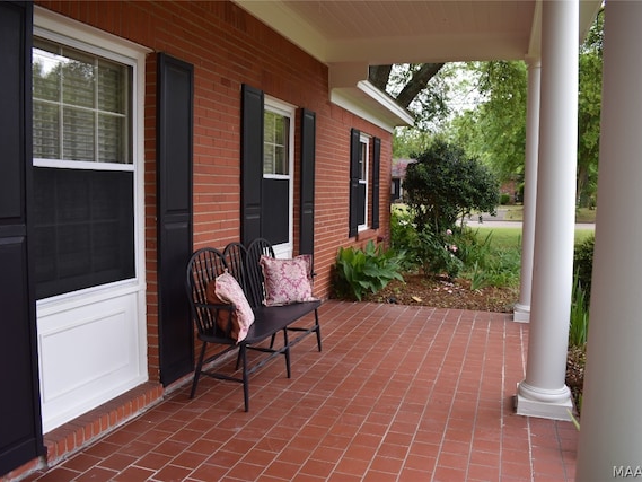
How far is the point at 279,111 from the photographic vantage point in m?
6.28

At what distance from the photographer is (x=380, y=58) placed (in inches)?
275

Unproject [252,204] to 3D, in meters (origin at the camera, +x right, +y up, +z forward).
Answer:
(-0.61, 0.32, 5.29)

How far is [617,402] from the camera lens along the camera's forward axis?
1.38 meters

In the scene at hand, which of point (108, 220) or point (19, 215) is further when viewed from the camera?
point (108, 220)

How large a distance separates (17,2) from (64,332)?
1693mm

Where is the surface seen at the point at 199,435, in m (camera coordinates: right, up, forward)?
(-0.71, -1.12, 3.45)

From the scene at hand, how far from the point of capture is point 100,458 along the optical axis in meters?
3.11

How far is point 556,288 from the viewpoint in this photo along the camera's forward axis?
3.74m

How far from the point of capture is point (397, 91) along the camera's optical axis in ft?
68.3

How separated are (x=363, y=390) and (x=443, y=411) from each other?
63 centimetres

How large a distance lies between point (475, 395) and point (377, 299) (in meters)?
3.56

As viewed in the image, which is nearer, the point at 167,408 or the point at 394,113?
the point at 167,408

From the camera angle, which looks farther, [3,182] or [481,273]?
[481,273]

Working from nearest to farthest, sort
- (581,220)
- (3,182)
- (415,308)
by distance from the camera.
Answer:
(3,182), (415,308), (581,220)

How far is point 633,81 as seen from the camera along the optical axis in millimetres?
1321

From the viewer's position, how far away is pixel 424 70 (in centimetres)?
1330

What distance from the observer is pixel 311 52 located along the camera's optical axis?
6.69m

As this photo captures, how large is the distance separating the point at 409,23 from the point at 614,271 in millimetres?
5339

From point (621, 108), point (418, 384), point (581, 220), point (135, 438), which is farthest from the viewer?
point (581, 220)

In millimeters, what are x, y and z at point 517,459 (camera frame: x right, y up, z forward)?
(1060, -1182, 3196)

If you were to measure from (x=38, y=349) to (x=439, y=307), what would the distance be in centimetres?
521

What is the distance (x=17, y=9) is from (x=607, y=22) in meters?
2.41
